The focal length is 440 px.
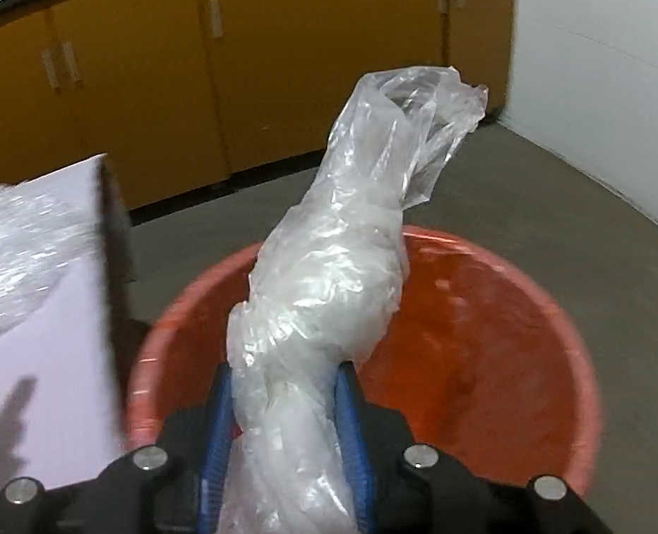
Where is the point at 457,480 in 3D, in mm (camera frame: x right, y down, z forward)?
(25, 39, 71)

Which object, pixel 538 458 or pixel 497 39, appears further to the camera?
pixel 497 39

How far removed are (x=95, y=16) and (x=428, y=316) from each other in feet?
3.33

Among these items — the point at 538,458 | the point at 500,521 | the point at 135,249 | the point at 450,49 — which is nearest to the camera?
the point at 500,521

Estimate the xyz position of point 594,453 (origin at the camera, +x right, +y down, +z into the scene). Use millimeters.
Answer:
(147, 99, 188)

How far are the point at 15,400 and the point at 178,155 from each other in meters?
1.04

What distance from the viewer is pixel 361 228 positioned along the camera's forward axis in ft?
0.45

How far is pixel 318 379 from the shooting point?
0.373 feet

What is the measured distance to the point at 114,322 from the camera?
0.27 meters

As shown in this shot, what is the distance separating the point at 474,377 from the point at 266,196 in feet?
3.43

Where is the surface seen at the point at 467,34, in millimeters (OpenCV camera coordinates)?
(504, -809, 1314)

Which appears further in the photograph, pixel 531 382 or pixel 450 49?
pixel 450 49

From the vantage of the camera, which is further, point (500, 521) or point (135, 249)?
point (135, 249)

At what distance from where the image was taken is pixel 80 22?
2.614ft

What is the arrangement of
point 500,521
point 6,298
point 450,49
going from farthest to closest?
point 450,49
point 6,298
point 500,521

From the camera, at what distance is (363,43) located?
3.893ft

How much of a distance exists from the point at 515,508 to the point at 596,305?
3.452 ft

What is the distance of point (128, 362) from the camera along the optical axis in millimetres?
260

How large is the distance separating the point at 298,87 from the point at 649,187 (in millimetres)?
1187

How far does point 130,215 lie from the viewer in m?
1.24

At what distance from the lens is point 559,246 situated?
1.08 m

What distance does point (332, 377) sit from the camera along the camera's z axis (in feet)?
0.38

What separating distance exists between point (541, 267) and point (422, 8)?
871 mm
